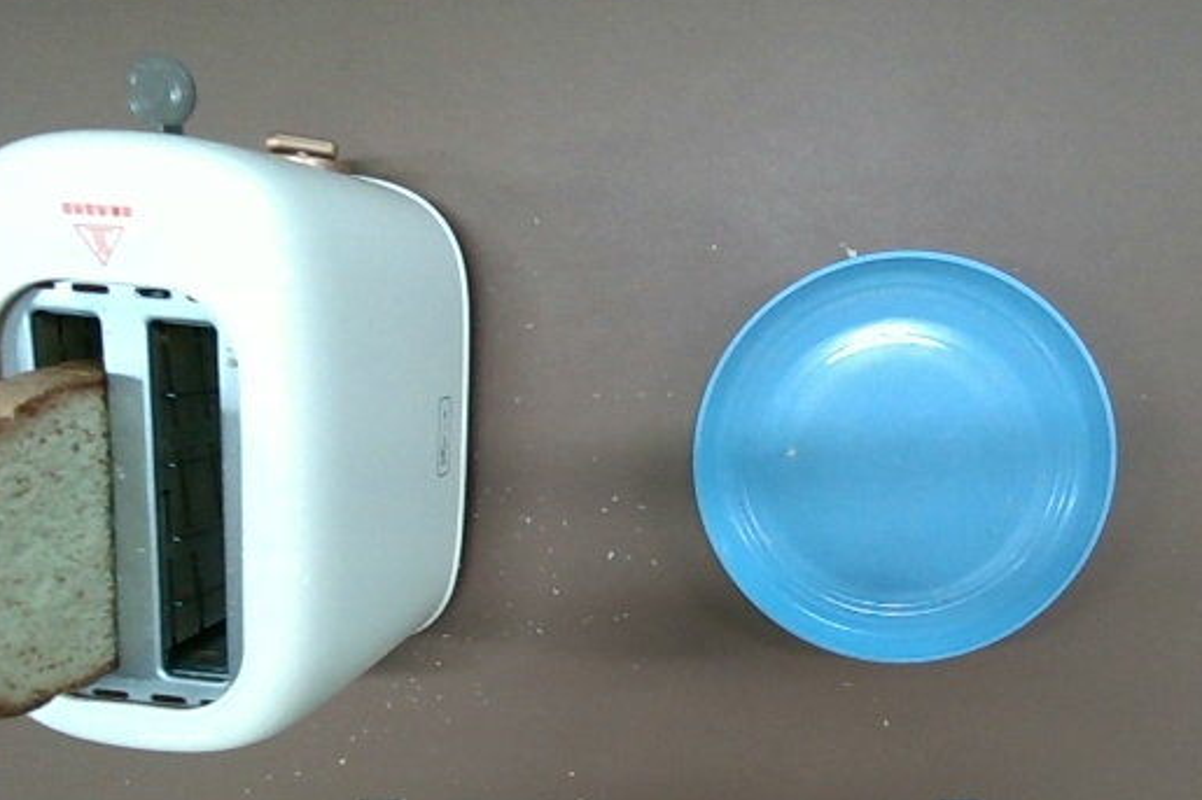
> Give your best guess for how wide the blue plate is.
19.8 centimetres
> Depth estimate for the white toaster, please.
31.6 centimetres
